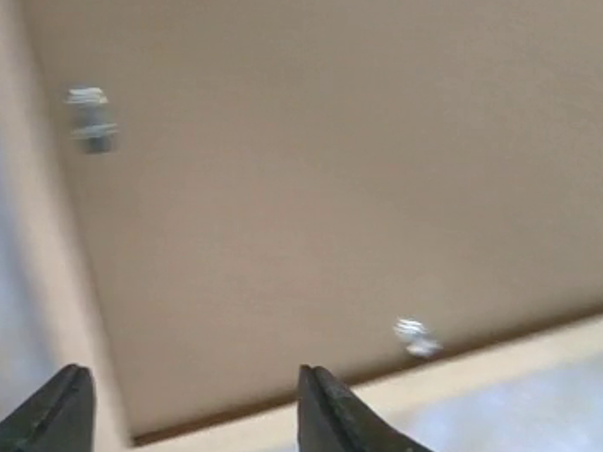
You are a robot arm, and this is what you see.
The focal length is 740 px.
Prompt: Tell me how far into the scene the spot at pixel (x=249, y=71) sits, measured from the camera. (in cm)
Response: roughly 25.2cm

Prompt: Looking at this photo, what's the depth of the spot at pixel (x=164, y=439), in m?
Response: roughly 0.266m

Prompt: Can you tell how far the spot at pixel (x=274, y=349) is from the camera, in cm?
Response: roughly 27.4cm

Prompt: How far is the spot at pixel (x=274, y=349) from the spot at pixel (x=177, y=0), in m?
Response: roughly 0.126m

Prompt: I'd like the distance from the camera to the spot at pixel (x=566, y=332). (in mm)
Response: roughly 305mm

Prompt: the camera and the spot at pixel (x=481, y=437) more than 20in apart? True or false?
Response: false

